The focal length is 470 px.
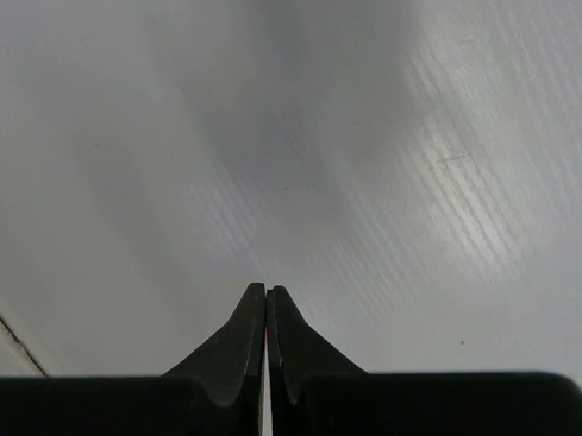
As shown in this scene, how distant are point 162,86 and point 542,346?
0.721ft

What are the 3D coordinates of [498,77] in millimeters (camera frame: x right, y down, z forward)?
(84, -57, 194)

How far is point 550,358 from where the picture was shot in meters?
0.230

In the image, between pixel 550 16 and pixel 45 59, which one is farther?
pixel 45 59

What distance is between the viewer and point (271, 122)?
213 mm

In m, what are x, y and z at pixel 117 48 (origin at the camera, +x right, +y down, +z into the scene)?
(-0.080, -0.078, 0.212)

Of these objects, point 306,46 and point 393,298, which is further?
point 393,298

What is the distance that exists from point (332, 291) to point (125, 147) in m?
0.125

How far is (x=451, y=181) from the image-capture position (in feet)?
0.688

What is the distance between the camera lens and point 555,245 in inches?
8.36

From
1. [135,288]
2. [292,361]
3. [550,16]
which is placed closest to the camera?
[292,361]

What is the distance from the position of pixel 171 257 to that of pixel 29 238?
0.084 metres

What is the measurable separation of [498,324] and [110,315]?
0.206 metres

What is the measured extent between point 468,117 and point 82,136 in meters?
0.180

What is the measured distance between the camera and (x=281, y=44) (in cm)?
20.1

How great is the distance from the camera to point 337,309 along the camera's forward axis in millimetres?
238

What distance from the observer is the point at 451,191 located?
8.32 inches

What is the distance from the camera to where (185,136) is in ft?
0.724

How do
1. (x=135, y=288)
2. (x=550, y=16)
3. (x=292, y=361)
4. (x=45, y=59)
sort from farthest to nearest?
(x=135, y=288) → (x=45, y=59) → (x=550, y=16) → (x=292, y=361)

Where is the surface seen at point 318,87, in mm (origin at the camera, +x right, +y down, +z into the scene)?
(12, -57, 205)

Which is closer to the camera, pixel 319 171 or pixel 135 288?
pixel 319 171

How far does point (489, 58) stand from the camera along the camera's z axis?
192 mm

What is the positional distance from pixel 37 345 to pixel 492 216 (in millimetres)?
264
